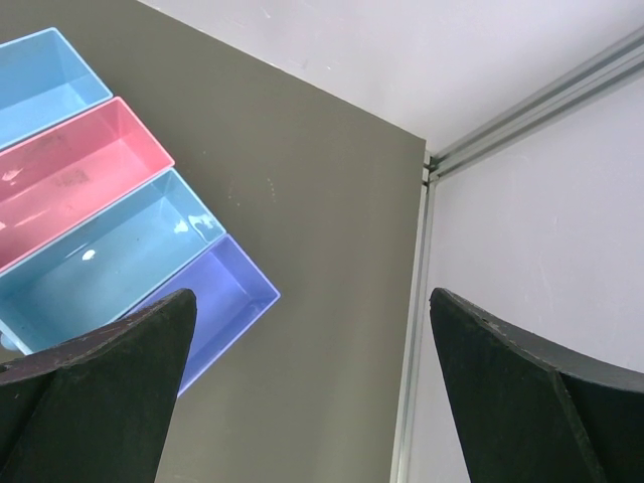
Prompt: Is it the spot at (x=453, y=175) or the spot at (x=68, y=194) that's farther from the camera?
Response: the spot at (x=453, y=175)

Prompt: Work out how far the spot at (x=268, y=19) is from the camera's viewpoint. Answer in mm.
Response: 437 mm

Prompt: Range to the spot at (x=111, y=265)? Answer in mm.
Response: 362 mm

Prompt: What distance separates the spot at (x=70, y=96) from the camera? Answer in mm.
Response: 380 mm

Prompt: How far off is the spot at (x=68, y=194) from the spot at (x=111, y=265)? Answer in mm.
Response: 76 mm

